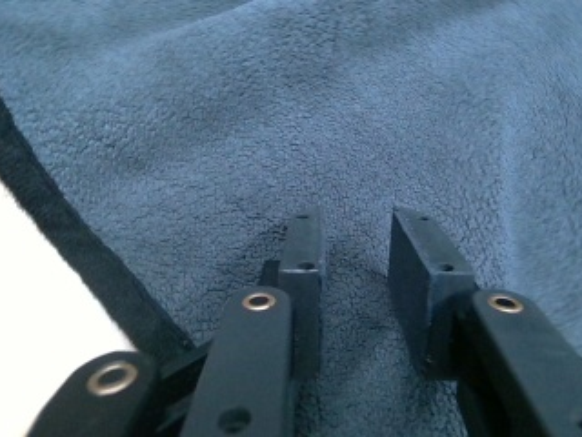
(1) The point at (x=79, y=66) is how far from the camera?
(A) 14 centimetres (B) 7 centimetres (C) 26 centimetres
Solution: (A)
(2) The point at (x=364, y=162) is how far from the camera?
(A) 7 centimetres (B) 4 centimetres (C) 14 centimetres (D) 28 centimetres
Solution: (C)
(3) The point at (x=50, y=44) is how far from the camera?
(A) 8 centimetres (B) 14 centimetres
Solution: (B)
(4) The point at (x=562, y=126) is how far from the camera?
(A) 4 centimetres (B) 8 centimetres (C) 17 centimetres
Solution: (C)
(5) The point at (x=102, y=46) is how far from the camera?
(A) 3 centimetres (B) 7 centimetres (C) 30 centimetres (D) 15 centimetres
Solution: (D)
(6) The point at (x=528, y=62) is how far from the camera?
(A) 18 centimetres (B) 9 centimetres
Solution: (A)
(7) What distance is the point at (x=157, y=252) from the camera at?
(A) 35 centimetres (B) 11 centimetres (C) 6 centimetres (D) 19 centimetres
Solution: (B)
